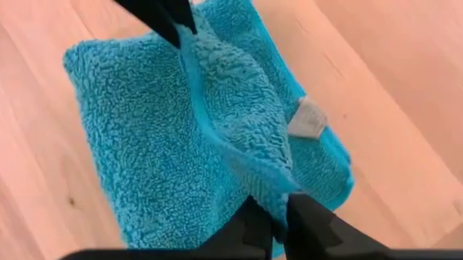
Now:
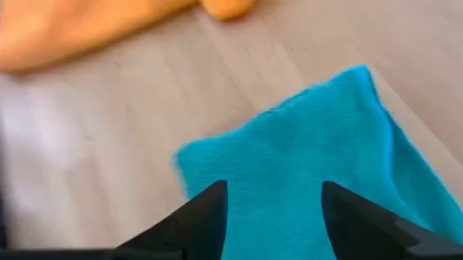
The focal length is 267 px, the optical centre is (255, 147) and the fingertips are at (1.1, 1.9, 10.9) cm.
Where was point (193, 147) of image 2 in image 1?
[84, 47]
